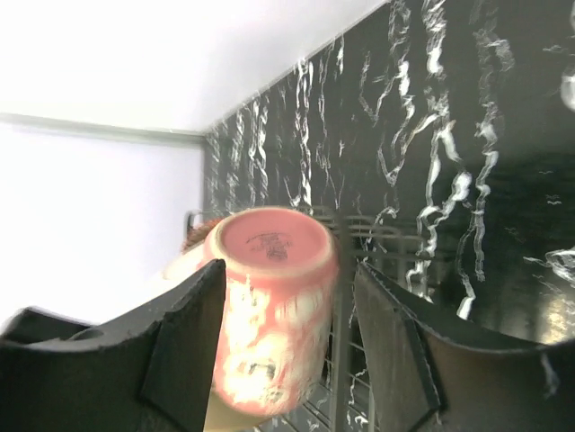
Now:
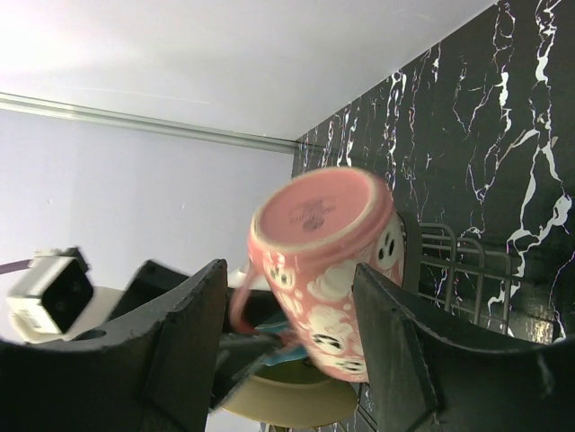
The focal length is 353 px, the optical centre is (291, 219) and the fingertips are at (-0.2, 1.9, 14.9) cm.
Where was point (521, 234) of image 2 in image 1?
[429, 211]
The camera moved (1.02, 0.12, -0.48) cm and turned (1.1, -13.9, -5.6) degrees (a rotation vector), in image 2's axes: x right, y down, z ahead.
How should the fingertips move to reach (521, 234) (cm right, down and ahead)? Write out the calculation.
Match in image 1: (429, 211)
Lens distortion: small, but the parallax is too slight for a reliable depth
Depth ≈ 25.9 cm
Right of the camera ≈ 17.1 cm
Down from the camera ≈ 1.1 cm
From the fingertips = (right, down, depth) − fingertips = (17.1, 1.1, 25.9) − (-0.2, 1.9, 14.9) = (17.3, -0.8, 11.0) cm
Between the fingers? no
